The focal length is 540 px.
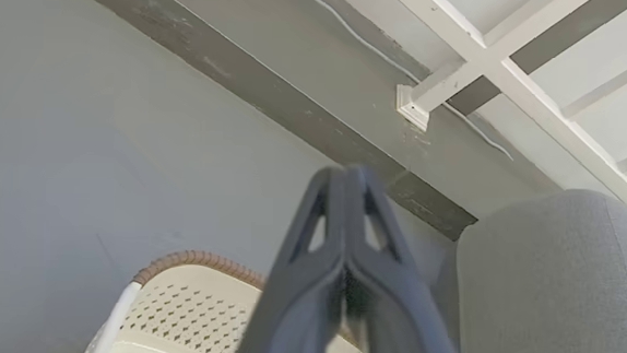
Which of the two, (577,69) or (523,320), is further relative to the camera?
(577,69)

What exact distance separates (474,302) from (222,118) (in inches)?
16.34

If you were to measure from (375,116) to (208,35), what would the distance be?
0.981 ft

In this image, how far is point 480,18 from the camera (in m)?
1.04

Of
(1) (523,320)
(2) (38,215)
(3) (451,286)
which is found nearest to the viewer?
(2) (38,215)

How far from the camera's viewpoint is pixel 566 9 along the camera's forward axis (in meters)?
0.76

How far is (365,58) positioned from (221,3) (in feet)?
0.97

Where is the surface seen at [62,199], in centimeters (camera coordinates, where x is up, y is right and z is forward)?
(-2.3, -25.3, 54.1)

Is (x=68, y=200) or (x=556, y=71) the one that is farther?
(x=556, y=71)

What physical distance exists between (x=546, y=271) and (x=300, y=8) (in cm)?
54.9

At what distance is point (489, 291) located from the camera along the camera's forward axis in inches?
26.47

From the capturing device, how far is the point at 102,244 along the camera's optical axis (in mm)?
546

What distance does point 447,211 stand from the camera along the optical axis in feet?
2.98

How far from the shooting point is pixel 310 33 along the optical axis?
851 millimetres

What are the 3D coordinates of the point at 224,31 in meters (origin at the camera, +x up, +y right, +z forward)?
(0.197, -0.120, 0.711)

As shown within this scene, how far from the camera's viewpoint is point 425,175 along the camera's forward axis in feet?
2.87

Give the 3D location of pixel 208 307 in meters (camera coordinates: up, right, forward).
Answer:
(-0.121, -0.097, 0.498)

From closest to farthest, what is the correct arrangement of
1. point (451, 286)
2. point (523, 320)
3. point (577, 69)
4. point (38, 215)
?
point (38, 215) < point (523, 320) < point (451, 286) < point (577, 69)

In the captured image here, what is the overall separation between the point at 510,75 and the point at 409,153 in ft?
0.68

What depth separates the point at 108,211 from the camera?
56.7 centimetres

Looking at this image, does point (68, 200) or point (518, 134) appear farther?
point (518, 134)

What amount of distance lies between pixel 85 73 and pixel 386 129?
0.45m

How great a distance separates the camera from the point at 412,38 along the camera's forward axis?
3.442 feet
